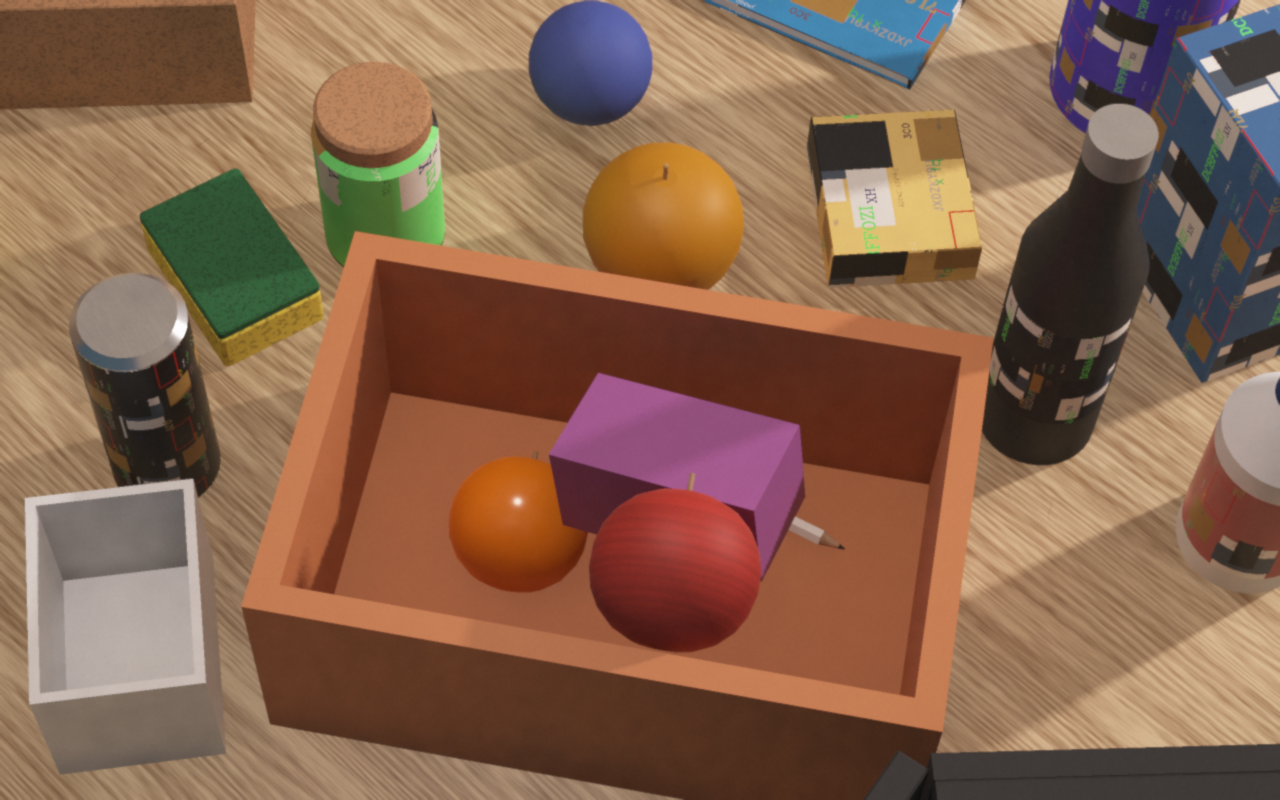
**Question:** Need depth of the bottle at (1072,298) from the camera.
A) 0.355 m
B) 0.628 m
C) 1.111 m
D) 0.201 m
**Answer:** C)

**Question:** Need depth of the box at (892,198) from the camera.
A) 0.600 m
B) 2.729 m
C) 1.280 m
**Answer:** C)

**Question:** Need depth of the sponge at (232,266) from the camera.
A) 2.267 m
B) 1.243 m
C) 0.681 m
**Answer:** B)

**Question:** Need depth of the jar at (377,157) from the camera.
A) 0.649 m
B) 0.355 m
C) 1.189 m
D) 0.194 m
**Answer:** C)

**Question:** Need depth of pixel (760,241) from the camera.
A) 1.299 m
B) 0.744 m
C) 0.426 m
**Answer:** A)

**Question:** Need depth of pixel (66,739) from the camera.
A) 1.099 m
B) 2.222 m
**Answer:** A)

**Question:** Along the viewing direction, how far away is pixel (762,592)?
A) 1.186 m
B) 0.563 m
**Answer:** A)

